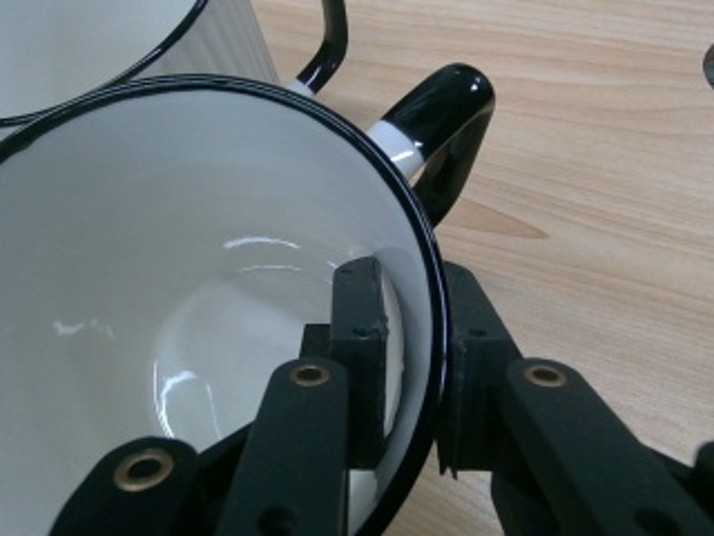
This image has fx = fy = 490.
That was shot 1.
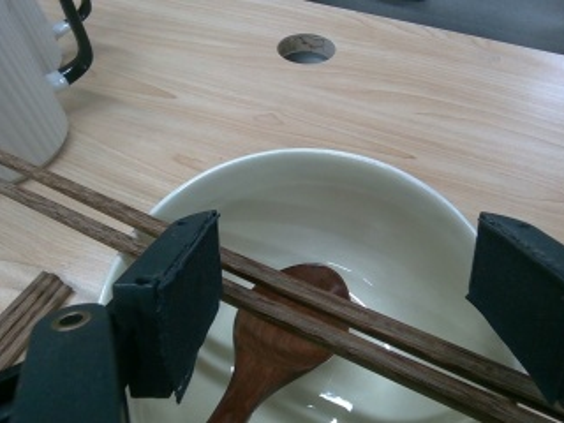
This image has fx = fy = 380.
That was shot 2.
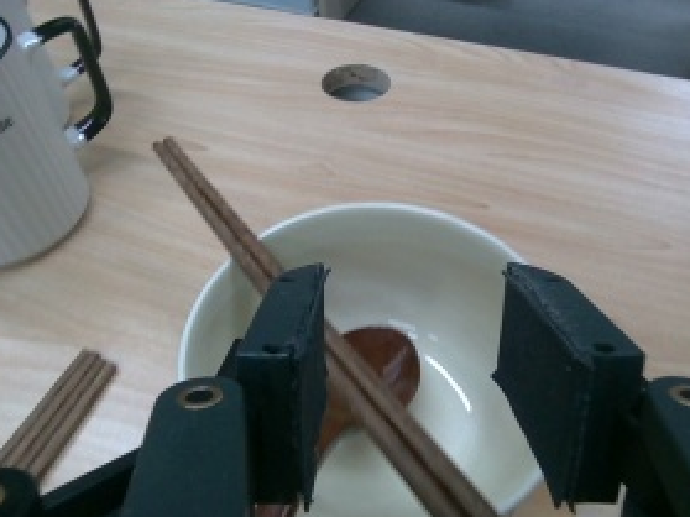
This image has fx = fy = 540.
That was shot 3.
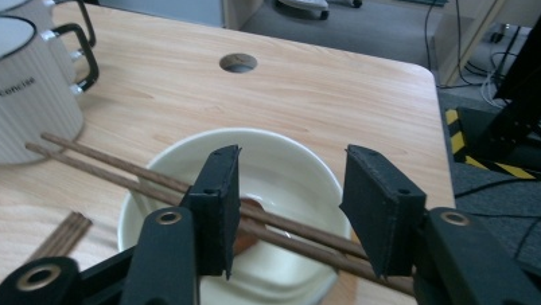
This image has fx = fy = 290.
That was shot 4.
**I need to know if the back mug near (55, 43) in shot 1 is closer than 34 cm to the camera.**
yes

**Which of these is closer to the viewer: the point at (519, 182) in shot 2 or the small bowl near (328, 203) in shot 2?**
Between the point at (519, 182) in shot 2 and the small bowl near (328, 203) in shot 2, the one that comes first in depth is the small bowl near (328, 203) in shot 2.

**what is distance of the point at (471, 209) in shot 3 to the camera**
The estimated depth of the point at (471, 209) in shot 3 from the camera is 30.0 cm.

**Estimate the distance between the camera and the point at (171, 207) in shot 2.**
The scene depth at the point at (171, 207) in shot 2 is 13.6 cm.

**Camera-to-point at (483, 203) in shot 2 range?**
From the lens, the point at (483, 203) in shot 2 is about 21.6 cm away.

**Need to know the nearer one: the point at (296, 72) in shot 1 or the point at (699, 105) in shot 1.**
The nearer to the camera, of the point at (296, 72) in shot 1 and the point at (699, 105) in shot 1, is the point at (699, 105) in shot 1.

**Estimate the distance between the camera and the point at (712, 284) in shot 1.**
The z-distance from the camera to the point at (712, 284) in shot 1 is 16.1 cm.

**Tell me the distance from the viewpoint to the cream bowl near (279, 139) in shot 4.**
The cream bowl near (279, 139) in shot 4 lies at roughly 19.3 cm from the camera.

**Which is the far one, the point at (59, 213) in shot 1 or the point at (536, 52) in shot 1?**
Depth comparison of the point at (59, 213) in shot 1 and the point at (536, 52) in shot 1: the farther is the point at (536, 52) in shot 1.

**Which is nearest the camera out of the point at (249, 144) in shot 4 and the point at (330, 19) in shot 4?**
Out of the point at (249, 144) in shot 4 and the point at (330, 19) in shot 4, closest to the camera is the point at (249, 144) in shot 4.

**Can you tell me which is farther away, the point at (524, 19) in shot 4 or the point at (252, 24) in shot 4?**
Between the point at (524, 19) in shot 4 and the point at (252, 24) in shot 4, the more distant from the lens is the point at (252, 24) in shot 4.

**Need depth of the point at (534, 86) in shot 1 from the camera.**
From the look of it, the point at (534, 86) in shot 1 is 20.8 cm from the camera.

